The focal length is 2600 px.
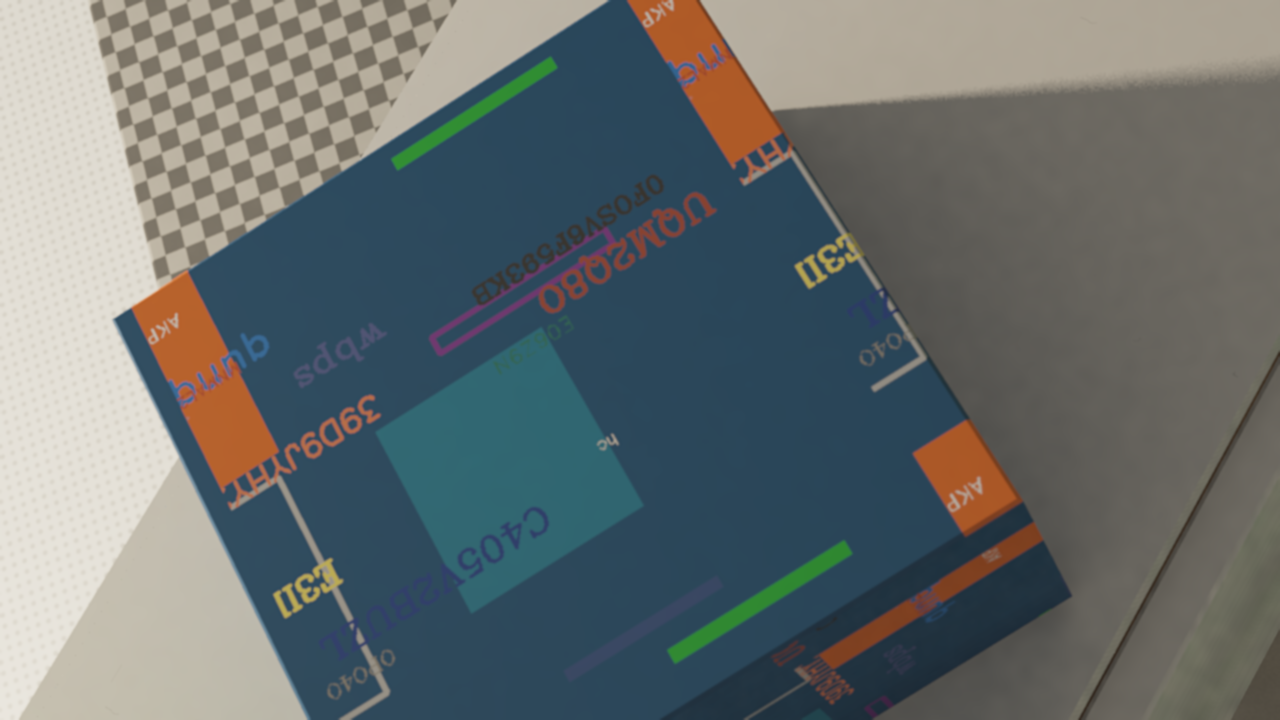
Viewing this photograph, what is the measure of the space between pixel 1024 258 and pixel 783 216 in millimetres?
88

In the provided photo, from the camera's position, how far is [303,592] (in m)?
0.498

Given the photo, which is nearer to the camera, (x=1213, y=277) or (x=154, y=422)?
(x=1213, y=277)

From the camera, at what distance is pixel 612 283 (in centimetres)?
50.1

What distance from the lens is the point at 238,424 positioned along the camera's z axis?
51.3 cm

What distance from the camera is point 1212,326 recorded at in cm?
54.7

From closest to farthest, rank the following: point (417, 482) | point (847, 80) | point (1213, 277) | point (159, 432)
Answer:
point (417, 482)
point (1213, 277)
point (847, 80)
point (159, 432)

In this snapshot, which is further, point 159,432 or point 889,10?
point 159,432

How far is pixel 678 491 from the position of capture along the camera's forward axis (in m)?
0.484

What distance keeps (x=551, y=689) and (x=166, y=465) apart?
4.881ft

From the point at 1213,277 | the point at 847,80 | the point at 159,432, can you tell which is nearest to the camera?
the point at 1213,277

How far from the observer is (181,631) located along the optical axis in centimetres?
59.0

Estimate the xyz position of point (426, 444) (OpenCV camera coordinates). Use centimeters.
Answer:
(-4.1, 1.6, 50.1)

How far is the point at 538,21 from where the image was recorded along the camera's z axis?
614mm

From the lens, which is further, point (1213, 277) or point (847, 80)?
point (847, 80)

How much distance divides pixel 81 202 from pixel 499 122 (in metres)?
1.557

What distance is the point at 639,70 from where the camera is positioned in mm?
513

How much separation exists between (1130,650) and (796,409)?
4.22 inches

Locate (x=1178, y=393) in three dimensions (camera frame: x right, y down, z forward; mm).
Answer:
(113, 7, 545)

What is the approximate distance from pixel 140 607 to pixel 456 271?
5.38 inches

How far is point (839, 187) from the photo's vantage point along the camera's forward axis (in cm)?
58.0

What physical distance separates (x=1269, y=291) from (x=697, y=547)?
0.147m

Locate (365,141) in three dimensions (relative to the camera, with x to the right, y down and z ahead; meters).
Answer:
(-0.127, -0.101, 1.206)
